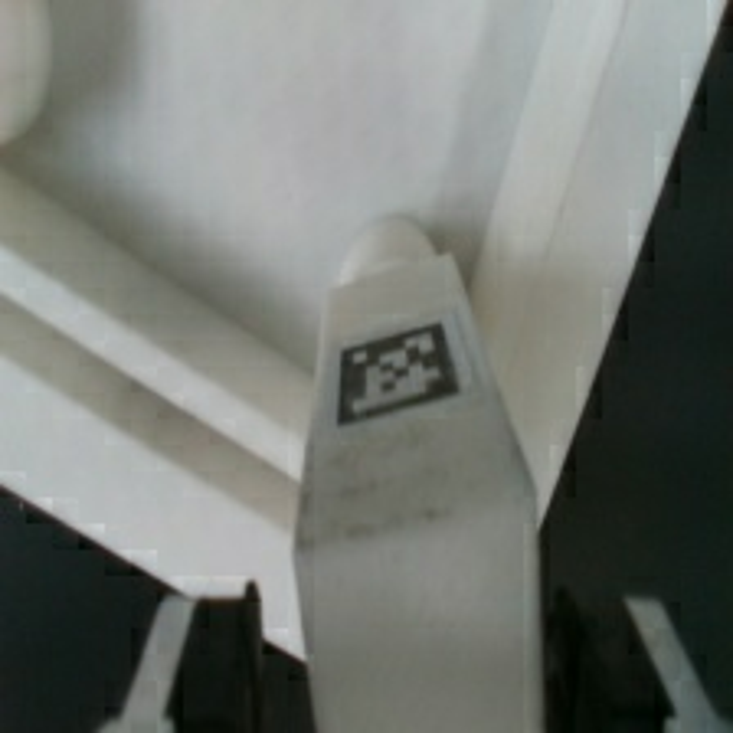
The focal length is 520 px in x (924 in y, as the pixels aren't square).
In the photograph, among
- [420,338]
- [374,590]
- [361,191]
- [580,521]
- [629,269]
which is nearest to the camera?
[374,590]

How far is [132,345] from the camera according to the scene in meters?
0.124

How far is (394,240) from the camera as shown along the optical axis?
139 millimetres

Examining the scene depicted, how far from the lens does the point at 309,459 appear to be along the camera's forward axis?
77mm

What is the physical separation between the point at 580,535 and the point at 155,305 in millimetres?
136

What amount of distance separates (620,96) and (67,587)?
0.593ft

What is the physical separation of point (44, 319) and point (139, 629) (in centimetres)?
7.7

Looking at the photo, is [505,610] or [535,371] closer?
[505,610]

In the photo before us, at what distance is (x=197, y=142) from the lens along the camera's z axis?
14.0 cm

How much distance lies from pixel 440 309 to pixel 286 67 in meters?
0.062

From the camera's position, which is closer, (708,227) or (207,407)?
(207,407)

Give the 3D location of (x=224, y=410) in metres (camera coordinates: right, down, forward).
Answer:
(-0.037, 0.007, 0.129)

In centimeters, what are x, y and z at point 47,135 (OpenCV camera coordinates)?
(-8.7, -3.4, 13.8)

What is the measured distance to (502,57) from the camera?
0.137 meters

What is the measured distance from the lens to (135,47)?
0.135m

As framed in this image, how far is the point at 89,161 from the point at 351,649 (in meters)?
0.116

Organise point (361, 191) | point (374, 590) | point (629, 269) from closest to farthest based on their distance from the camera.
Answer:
point (374, 590) → point (629, 269) → point (361, 191)

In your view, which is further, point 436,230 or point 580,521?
point 580,521

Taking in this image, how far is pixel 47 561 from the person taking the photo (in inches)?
6.61

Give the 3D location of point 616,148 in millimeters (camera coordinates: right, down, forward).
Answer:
(55, -27, 117)

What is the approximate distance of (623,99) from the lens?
0.115 m

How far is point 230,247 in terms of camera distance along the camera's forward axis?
14.6 cm

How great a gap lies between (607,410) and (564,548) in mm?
29
